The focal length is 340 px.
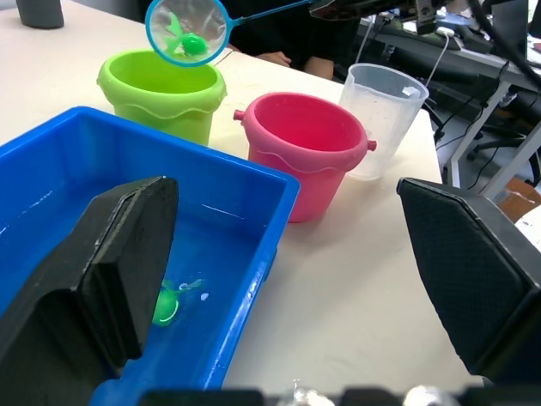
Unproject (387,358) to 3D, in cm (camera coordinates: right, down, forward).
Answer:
(8.5, 11.3, 24.3)

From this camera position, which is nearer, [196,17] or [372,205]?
[196,17]

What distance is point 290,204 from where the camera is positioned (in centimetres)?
23.2

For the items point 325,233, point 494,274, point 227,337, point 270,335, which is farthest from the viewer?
point 325,233

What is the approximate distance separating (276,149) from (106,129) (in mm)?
137

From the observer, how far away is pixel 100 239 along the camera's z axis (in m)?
0.060

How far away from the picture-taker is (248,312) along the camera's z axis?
0.565 ft

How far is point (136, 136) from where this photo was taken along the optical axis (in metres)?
0.262

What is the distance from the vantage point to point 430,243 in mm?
82

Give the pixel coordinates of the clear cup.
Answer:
(381, 118)

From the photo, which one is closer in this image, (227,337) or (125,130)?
(227,337)

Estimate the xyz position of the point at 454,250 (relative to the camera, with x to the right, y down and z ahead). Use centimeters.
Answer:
(4.0, 1.0, 7.2)

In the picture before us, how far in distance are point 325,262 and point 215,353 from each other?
0.171 m

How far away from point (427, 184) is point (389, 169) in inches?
15.40

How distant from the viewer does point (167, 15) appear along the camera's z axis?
289 millimetres

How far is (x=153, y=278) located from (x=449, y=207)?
0.223 ft

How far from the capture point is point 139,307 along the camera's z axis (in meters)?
0.067

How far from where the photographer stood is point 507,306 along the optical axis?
2.35 inches
